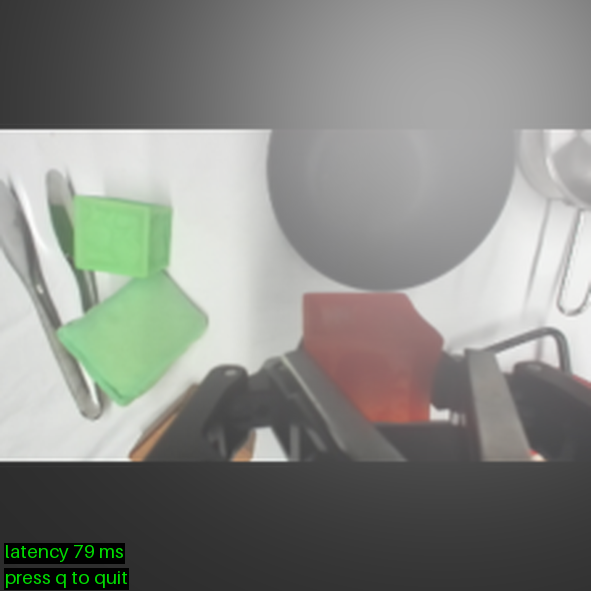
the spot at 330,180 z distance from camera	11.2 inches
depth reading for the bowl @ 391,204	11.5 inches
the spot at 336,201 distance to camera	11.4 inches
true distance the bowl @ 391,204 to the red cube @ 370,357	8.3 inches
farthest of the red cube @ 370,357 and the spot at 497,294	The spot at 497,294
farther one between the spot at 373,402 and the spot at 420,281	The spot at 420,281
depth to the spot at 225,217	11.6 inches
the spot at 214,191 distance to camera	11.4 inches
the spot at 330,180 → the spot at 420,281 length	4.7 inches
